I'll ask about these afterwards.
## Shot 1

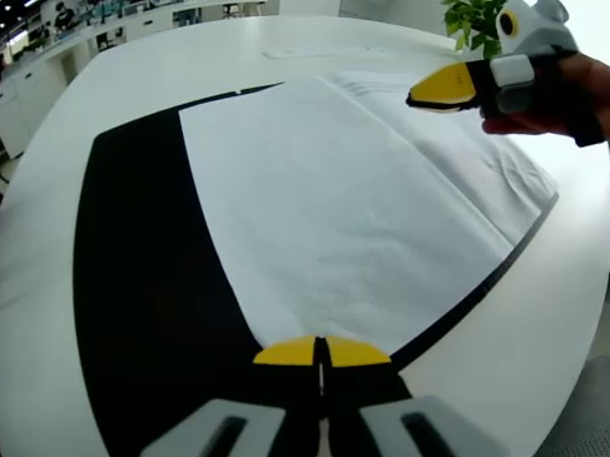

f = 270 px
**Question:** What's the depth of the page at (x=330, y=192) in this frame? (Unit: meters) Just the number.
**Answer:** 0.182

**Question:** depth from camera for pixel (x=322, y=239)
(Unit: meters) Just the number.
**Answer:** 0.158

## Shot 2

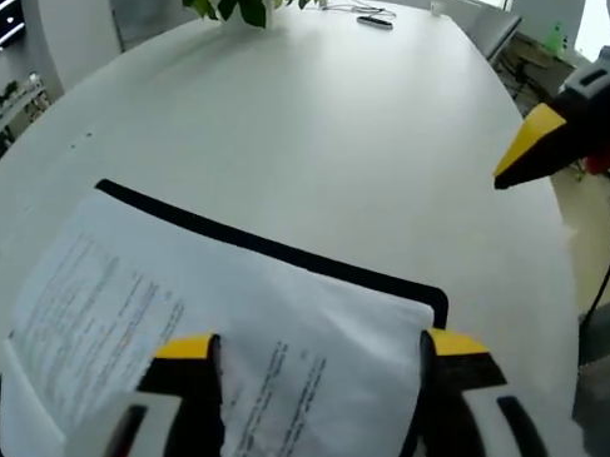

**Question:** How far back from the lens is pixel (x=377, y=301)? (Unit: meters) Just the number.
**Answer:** 0.129

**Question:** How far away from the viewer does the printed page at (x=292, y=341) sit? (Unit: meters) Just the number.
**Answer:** 0.119

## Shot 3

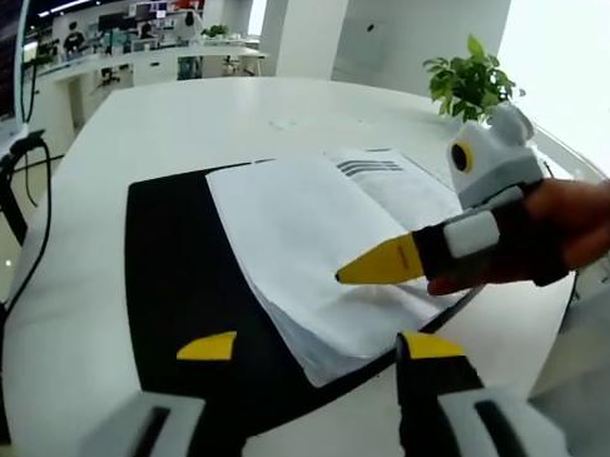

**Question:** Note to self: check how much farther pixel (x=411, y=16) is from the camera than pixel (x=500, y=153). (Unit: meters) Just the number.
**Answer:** 1.934

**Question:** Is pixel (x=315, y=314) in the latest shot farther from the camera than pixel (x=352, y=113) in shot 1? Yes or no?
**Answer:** No.

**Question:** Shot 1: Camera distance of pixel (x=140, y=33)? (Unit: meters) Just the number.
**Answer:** 1.308

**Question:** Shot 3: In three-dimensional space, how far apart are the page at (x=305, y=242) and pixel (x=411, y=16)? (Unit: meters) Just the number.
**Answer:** 3.223

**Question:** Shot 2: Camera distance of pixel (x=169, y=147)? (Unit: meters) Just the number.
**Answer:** 0.233

